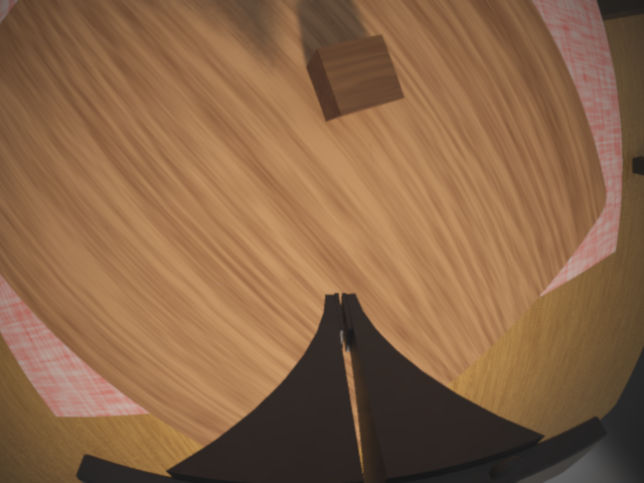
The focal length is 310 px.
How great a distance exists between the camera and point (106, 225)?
0.14 meters

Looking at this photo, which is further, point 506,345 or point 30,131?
point 506,345

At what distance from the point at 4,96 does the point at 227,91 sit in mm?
156

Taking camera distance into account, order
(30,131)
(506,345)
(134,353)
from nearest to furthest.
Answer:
(30,131), (134,353), (506,345)

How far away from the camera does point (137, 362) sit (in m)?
0.17

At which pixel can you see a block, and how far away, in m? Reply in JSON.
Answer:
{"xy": [353, 76], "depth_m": 0.120}

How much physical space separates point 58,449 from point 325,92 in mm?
2499

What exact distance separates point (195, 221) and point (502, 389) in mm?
2228

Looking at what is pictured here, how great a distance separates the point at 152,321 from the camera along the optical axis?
0.544 ft

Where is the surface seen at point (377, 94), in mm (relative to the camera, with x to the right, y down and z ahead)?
(25, -65, 124)

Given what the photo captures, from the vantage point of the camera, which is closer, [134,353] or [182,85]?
[182,85]

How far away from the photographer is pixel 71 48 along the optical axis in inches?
4.29

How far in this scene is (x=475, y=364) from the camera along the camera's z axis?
150.0 centimetres

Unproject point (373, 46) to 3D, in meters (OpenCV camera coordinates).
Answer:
(0.024, -0.086, 0.117)

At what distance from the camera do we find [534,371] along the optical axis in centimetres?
171.2

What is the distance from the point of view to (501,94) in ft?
0.55

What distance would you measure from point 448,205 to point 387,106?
2.83 inches

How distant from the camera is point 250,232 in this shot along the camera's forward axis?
0.16 m
